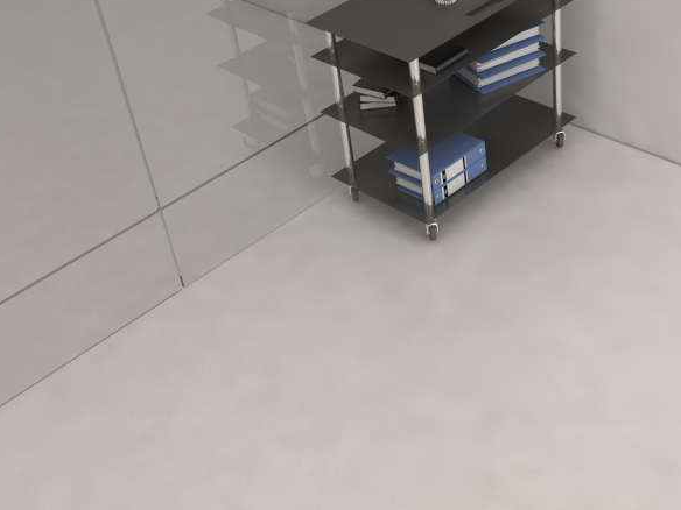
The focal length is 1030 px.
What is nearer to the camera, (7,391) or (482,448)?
(482,448)

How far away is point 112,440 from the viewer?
3.60m

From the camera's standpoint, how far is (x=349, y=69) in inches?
156

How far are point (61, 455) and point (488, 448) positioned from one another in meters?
1.44

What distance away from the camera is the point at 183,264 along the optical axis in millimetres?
4142

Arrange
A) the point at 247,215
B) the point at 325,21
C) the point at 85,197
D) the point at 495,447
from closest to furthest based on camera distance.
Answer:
the point at 495,447, the point at 85,197, the point at 325,21, the point at 247,215

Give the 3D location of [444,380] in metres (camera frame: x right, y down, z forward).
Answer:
(0.36, 0.44, 3.60)

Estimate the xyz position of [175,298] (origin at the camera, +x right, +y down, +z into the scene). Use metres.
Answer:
(-0.65, 0.17, 4.15)

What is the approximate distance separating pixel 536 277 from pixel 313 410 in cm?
103

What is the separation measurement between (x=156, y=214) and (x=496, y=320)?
1.33m

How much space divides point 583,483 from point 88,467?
1.63 meters

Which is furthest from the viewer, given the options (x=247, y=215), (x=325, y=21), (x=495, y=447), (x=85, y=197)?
(x=247, y=215)

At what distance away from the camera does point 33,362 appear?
12.6 feet

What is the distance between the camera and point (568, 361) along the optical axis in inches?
141

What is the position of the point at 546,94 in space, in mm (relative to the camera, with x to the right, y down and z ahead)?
(967, -754, 4791)

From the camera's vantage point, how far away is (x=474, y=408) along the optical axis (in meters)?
3.47

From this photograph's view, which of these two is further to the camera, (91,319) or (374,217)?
(374,217)

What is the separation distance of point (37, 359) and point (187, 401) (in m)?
0.59

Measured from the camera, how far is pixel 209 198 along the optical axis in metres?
4.10

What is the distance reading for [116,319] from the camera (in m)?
4.02

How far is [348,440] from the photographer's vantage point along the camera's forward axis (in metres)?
3.45

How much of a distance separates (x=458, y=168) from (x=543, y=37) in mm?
645
